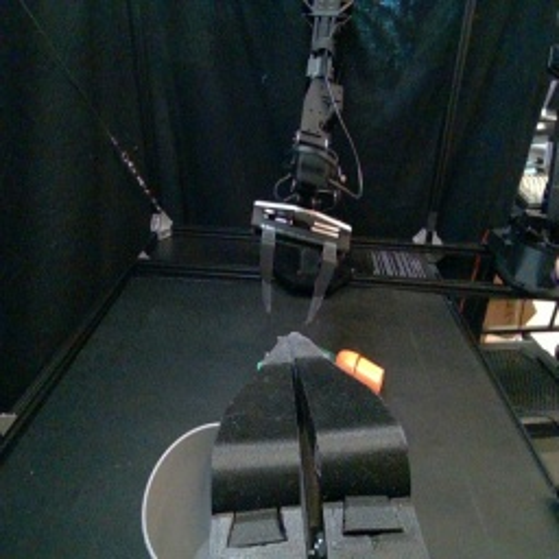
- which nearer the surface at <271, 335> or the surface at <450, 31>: The surface at <271, 335>
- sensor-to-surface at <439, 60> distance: 85 cm
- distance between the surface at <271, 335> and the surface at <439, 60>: 68 cm
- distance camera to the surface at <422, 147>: 93 cm
